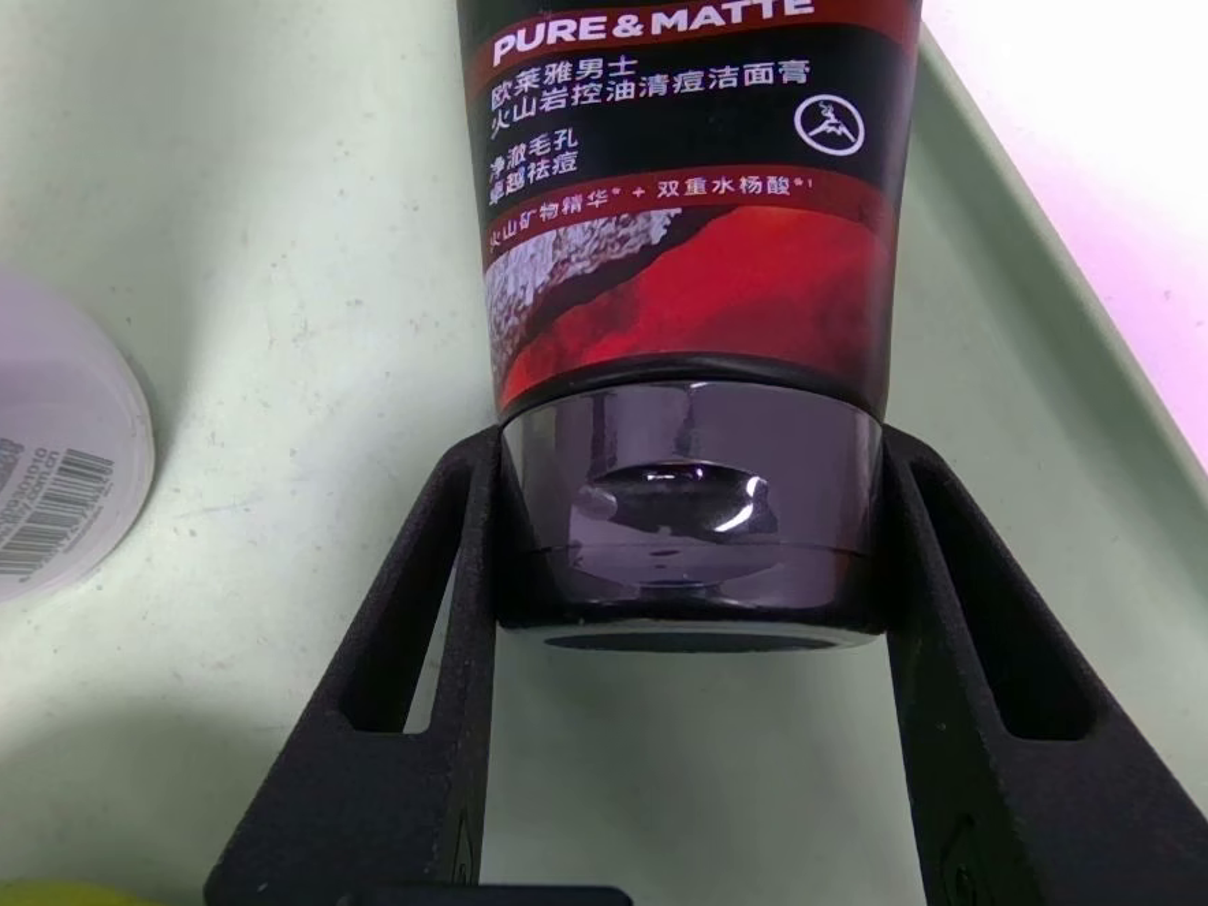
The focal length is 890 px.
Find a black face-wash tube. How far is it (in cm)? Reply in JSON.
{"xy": [689, 127], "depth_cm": 10.5}
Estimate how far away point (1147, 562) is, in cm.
14.6
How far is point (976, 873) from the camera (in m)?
0.082
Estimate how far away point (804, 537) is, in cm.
10.0
